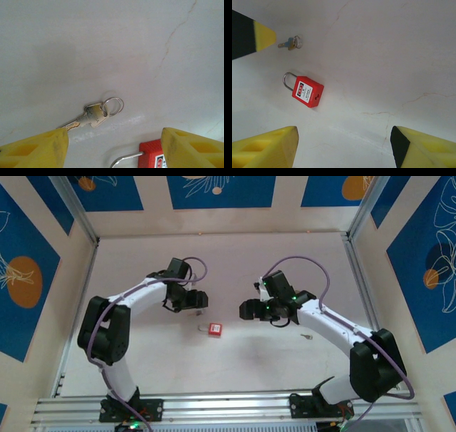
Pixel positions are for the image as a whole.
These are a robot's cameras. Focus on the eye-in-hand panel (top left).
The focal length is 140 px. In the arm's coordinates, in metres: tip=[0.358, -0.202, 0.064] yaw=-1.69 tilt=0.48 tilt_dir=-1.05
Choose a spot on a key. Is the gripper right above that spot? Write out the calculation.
Key: at (93, 116)
Where the gripper would land: (96, 113)
Offset right in the picture ≈ -0.003 m
Offset up in the picture ≈ -0.002 m
Picture right, in the arm's axes = (cos(yaw), sin(yaw)) = (cos(-1.69), sin(-1.69)) = (-0.119, -0.993)
Picture up, in the arm's axes = (-sin(yaw), cos(yaw)) = (0.993, -0.119)
Move = offset right × picture right + offset up × picture up = -0.003 × (-0.119, -0.993) + (-0.002) × (0.993, -0.119) = (-0.002, 0.003) m
Target = tip + move = (0.358, -0.202) + (-0.002, 0.003) = (0.356, -0.199) m
Distance to move = √((-0.002)² + 0.003²) = 0.004 m
Lined up (within 0.02 m)? 0.004 < 0.02, so yes
